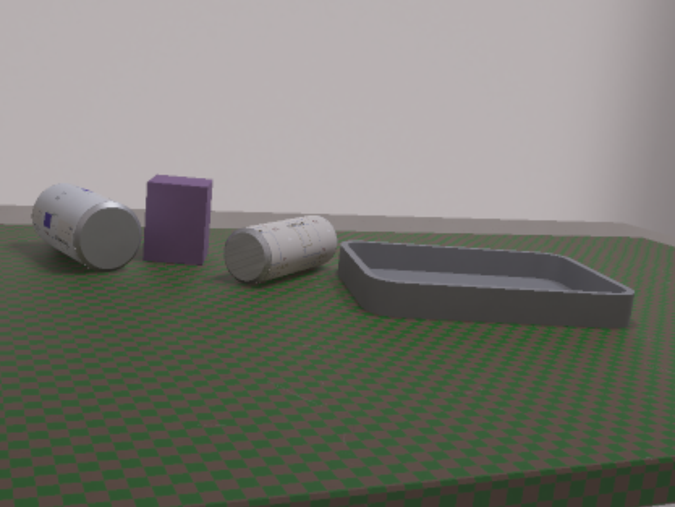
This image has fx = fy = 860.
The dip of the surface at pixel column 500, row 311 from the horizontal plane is 90 deg.
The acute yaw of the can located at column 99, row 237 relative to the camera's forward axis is 39 deg.
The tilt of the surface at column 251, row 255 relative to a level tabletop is 90 deg.
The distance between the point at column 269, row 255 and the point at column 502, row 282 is 26 cm.
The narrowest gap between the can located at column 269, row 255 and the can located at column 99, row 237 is 8 cm.
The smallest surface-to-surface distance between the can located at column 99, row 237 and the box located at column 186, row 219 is 2 cm.
